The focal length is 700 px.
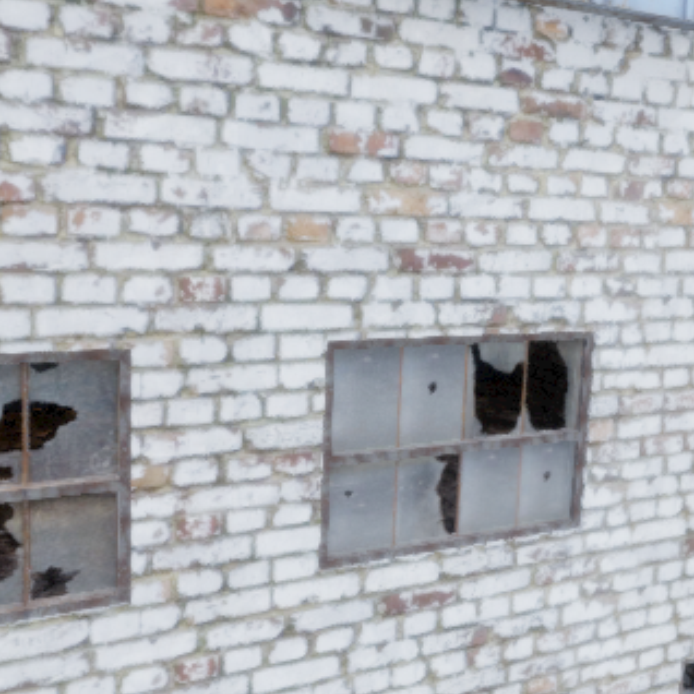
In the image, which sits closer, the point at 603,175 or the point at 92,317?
the point at 92,317

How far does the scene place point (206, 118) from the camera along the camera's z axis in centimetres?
540

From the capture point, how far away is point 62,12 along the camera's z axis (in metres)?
4.92

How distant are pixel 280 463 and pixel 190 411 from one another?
3.03 feet

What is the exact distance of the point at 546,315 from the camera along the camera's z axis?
683 centimetres

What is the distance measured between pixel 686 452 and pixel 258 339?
16.7 ft

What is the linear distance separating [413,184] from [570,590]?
467 cm

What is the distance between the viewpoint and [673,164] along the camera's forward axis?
6.98 metres

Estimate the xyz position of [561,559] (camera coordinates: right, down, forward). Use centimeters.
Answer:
(228, 220, 752)

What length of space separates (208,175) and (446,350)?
1230cm

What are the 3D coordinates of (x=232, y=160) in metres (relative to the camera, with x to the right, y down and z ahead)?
(-0.91, -1.52, 5.53)

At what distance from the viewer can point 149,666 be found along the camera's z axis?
6230mm

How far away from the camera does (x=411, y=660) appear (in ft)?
23.4

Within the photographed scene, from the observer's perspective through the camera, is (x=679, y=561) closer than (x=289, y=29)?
No

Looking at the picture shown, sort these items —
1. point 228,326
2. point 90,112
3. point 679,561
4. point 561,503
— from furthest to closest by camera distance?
point 561,503
point 679,561
point 228,326
point 90,112

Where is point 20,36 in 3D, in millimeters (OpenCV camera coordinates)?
(-2308, -2225, 4873)

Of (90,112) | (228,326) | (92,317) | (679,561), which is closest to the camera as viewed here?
(90,112)

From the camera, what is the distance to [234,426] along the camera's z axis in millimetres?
6022

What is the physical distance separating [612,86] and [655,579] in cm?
546

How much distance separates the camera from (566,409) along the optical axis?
51.0 ft

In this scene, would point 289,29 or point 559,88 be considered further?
point 559,88

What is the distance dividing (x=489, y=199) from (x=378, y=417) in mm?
8710

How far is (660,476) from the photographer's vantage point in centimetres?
777
